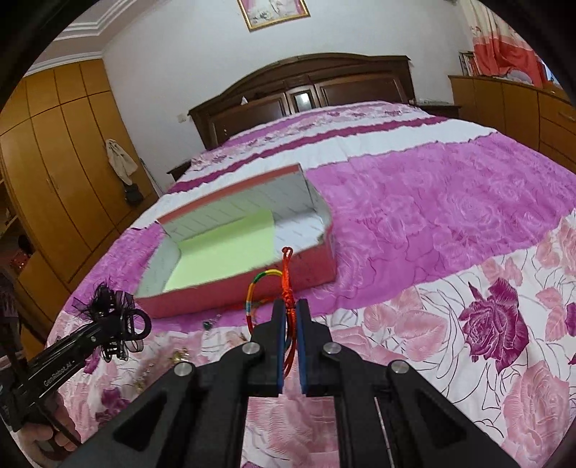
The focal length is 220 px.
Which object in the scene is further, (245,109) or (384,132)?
(245,109)

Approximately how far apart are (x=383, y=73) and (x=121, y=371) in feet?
7.26

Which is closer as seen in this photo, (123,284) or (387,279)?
(387,279)

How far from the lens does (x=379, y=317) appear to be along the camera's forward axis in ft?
0.58

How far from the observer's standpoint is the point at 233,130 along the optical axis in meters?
1.67

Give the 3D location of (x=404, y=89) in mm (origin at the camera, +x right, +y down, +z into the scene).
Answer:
(1001, -1389, 1338)

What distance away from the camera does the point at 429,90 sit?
51.20 inches

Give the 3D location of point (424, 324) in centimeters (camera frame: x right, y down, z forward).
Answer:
(11.6, 6.3, 15.5)

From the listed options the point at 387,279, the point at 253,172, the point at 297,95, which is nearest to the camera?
the point at 387,279

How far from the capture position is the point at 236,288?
0.23m

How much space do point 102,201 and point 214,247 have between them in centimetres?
202.2

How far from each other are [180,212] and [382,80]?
1.89 metres

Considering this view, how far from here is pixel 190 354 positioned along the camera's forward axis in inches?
8.28

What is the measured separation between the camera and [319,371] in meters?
0.07

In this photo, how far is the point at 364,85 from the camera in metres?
1.35

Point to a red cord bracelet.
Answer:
(288, 284)

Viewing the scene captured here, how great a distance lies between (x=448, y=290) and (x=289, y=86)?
1932 mm

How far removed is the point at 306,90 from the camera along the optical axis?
145.3 cm
